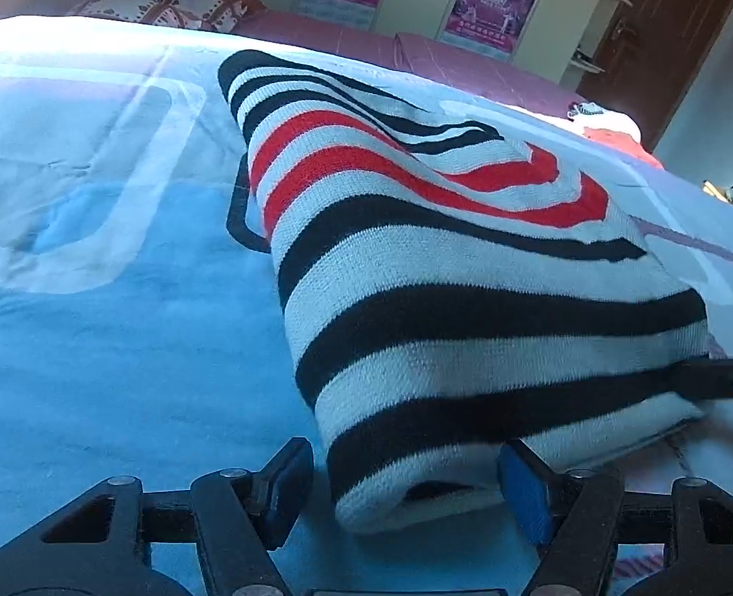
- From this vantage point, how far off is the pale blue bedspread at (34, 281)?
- About 19.8cm from the camera.
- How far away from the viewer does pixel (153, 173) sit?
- Close to 28.6cm.
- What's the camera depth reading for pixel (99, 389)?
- Depth: 17.5cm.
